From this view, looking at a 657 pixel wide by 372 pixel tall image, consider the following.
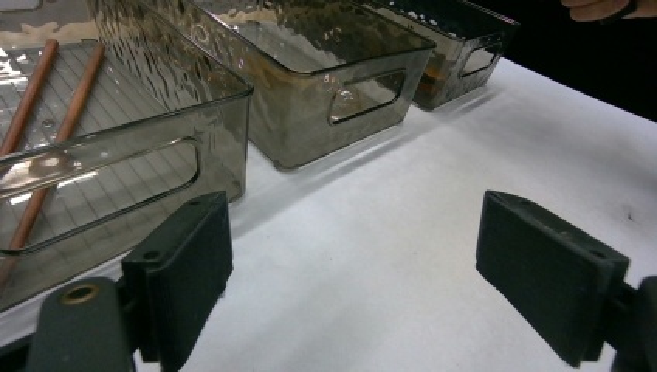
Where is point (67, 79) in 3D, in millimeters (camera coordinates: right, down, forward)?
(-211, -86, 270)

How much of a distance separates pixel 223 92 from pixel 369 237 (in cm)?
12.3

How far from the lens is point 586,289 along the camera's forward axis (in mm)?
65

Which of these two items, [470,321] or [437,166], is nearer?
[470,321]

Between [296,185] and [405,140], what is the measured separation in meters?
0.12

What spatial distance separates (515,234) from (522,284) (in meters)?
0.01

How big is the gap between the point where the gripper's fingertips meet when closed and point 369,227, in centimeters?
11.0

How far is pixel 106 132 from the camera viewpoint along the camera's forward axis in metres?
0.13

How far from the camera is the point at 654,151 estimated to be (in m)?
0.39

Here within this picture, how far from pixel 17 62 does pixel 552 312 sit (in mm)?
387

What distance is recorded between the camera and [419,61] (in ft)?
0.89

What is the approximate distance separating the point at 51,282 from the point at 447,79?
0.34 meters

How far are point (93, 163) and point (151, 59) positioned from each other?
0.15 metres

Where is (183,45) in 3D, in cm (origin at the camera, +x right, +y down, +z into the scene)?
(-8.9, -8.7, 20.6)

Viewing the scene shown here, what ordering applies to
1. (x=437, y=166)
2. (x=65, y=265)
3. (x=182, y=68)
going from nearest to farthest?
(x=65, y=265) < (x=182, y=68) < (x=437, y=166)

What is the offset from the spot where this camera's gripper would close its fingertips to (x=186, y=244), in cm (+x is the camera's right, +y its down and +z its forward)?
(-3.9, 0.5, -4.3)

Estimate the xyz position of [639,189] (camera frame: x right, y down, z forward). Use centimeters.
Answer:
(30.0, 0.3, 32.2)

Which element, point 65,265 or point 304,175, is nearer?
point 65,265

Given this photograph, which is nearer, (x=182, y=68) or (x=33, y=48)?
(x=182, y=68)

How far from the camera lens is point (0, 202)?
0.378 feet

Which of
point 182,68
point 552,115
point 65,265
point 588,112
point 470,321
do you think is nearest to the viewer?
point 65,265

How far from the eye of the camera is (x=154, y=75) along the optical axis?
0.25m

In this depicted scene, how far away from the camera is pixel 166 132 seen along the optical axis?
0.14 metres

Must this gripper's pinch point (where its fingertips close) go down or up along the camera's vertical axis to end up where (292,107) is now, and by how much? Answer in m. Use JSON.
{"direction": "up", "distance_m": 0.056}

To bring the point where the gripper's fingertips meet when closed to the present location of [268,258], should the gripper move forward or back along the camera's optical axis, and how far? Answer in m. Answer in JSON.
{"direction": "forward", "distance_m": 0.076}

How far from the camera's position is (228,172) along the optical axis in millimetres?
193

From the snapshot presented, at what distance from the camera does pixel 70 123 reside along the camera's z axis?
8.97 inches
